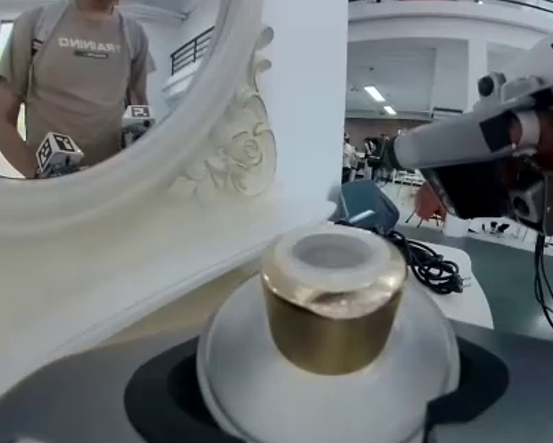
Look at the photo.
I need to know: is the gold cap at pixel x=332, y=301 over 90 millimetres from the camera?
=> no
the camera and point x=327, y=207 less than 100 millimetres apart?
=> no
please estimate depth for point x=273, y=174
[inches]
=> About 15.9 inches.
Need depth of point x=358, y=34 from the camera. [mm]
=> Maybe 1915 millimetres.
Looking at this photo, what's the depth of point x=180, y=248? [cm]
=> Its depth is about 24.6 centimetres.
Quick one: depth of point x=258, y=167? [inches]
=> It's about 14.5 inches away.
